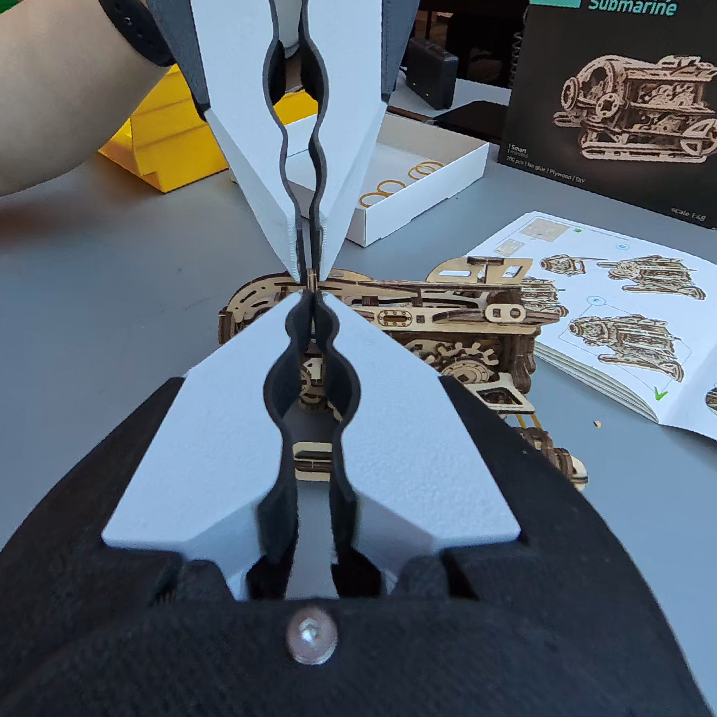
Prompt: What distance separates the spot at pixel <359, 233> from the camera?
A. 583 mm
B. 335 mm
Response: B

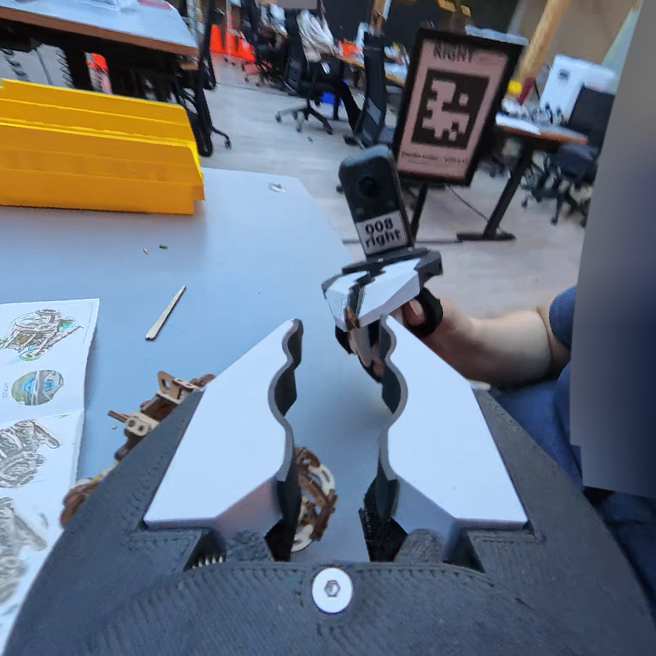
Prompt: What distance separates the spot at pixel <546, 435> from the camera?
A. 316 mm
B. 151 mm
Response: A

